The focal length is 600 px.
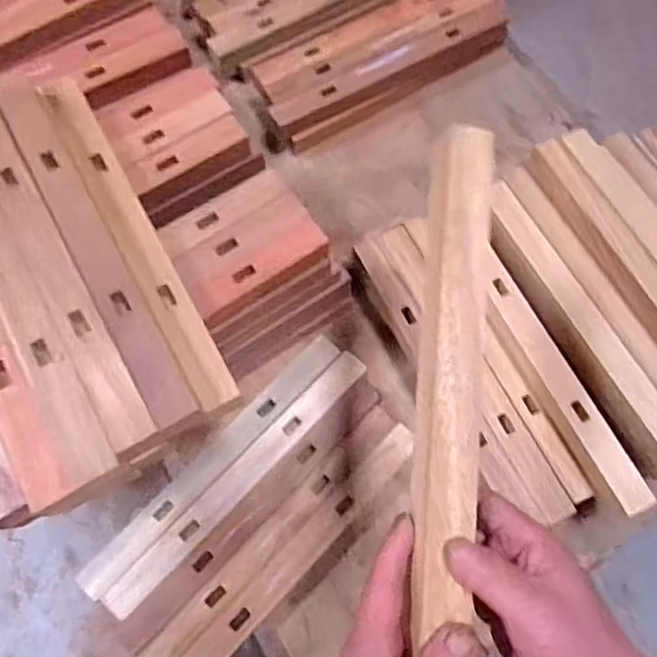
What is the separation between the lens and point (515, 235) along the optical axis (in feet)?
1.975

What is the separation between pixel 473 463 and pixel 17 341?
1.013ft

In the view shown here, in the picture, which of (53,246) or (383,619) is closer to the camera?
(383,619)

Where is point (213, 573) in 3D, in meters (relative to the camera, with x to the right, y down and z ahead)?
(-0.105, 0.224, 0.549)

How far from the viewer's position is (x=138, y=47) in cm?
60.7

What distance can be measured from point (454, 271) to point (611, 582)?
3.984 feet

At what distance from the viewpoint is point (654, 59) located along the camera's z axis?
1769 millimetres

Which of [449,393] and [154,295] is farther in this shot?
[154,295]

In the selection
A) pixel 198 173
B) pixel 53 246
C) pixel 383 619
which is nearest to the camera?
pixel 383 619

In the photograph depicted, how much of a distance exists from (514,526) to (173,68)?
1.745ft

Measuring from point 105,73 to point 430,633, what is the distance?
22.08 inches

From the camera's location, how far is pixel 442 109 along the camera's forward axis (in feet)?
2.549

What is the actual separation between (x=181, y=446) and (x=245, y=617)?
0.175 meters

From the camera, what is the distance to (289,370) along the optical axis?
2.039ft

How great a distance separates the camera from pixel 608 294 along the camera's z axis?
1.879 feet

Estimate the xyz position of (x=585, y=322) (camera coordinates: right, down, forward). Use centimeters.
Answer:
(24.4, -0.6, 57.0)

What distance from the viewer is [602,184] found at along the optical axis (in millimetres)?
595

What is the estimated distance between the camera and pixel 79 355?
405 mm

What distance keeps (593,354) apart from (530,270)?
0.327ft

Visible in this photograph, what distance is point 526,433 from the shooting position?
56.3 cm

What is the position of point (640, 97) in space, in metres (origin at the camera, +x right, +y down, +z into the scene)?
(0.956, -0.707, 1.838)

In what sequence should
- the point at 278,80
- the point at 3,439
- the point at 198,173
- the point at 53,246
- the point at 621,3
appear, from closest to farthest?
the point at 3,439 < the point at 53,246 < the point at 198,173 < the point at 278,80 < the point at 621,3

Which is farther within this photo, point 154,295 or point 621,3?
point 621,3
